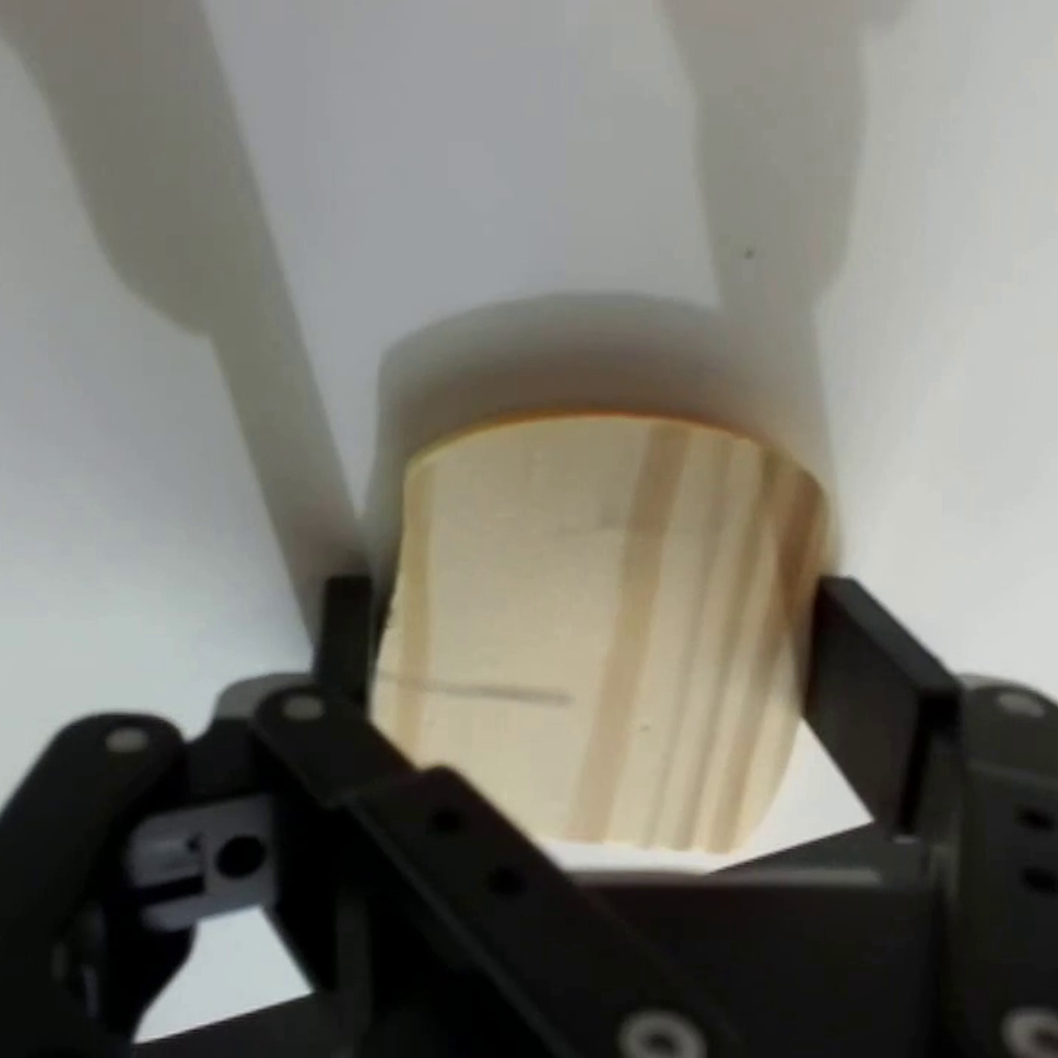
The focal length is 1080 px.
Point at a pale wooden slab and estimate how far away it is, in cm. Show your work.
Pixel: (616, 534)
Edge pixels: (394, 596), (802, 656)
Apparent size = sqrt((802 - 394)**2 + (656 - 596)**2) = 412 px
Actual size ~ 6.2 cm
Distance = focal length * actual size / apparent size = 1080 * 6.2 / 412 = 16.3 cm
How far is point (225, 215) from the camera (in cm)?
14.4
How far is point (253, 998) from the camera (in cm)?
18.7
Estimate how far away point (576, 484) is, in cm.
15.0
